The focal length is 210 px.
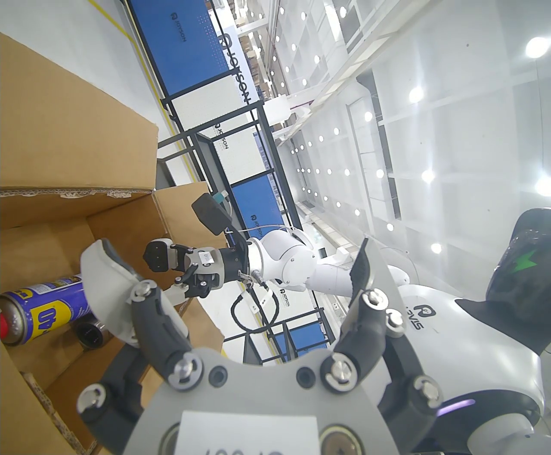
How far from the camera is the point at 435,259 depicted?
173.28 inches

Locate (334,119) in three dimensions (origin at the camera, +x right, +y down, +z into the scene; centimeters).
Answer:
(198.0, -310.2, 562.6)

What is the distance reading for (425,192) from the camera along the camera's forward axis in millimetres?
4227

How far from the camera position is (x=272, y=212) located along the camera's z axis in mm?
3214

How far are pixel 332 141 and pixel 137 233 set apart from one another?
21.452 feet

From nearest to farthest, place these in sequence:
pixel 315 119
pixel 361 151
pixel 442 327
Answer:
pixel 442 327 → pixel 361 151 → pixel 315 119

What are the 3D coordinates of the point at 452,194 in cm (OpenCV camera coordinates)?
(360.1, -70.9, 373.6)

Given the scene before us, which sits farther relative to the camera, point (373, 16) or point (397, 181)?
point (397, 181)

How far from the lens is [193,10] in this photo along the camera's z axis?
7.850ft

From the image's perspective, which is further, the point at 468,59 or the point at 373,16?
the point at 373,16

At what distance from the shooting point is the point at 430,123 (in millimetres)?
3670

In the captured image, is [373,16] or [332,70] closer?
[373,16]

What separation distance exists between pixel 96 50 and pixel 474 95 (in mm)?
4910

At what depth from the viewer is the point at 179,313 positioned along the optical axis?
0.35m

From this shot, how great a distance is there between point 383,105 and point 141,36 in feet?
15.26

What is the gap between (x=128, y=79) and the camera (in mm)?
2027

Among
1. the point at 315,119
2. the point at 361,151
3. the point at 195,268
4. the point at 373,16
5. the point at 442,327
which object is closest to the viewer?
the point at 195,268

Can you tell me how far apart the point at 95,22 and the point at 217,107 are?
1.50 metres

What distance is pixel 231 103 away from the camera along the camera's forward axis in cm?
283.9

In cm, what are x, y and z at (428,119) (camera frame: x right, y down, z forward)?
(310.4, -210.8, 367.1)

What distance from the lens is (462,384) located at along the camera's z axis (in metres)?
0.27

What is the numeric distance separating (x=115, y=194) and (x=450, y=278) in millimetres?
5803

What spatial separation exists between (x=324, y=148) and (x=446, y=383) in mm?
6866
